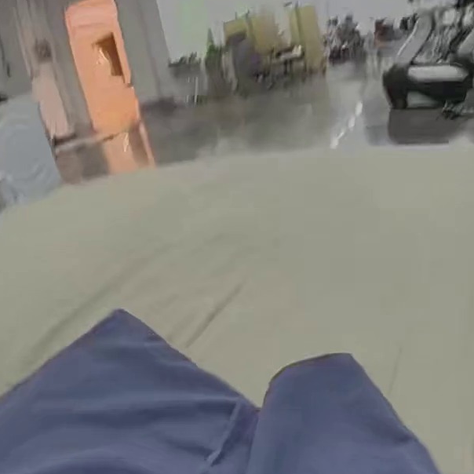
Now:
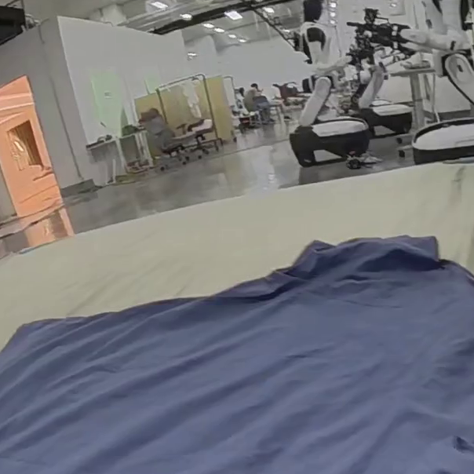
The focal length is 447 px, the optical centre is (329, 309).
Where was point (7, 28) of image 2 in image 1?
out of view
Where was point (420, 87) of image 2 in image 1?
out of view
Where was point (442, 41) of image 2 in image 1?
out of view
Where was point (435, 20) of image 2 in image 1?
out of view
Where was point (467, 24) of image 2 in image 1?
out of view
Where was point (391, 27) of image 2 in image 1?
out of view
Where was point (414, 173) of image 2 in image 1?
out of view
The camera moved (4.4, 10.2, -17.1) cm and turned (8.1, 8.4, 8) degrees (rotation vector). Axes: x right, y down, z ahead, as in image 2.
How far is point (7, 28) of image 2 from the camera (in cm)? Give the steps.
In image 1: out of view, so can't triangulate
Depth ≈ 510.7 cm
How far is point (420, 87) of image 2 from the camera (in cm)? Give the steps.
In image 1: out of view, so can't triangulate
Depth ≈ 420.3 cm
